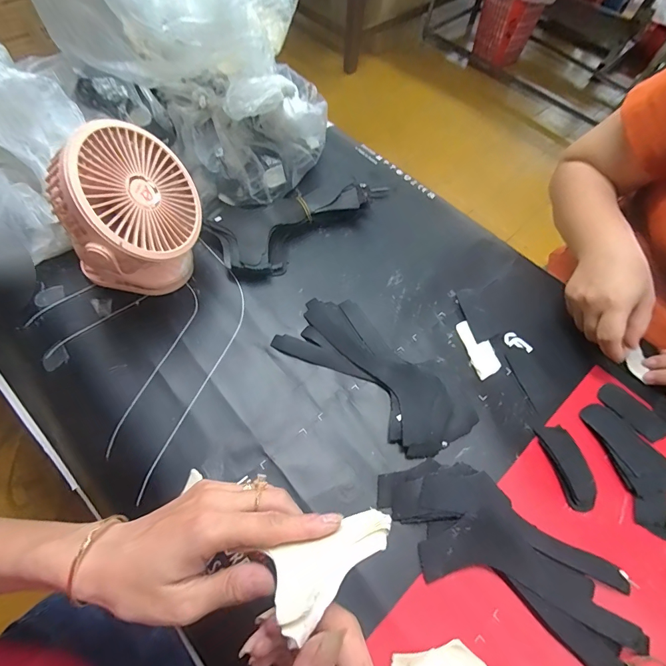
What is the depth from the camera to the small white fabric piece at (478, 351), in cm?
43.2
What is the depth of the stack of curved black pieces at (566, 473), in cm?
36.8
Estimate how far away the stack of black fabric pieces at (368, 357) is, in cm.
40.5
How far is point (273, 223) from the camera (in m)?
0.483
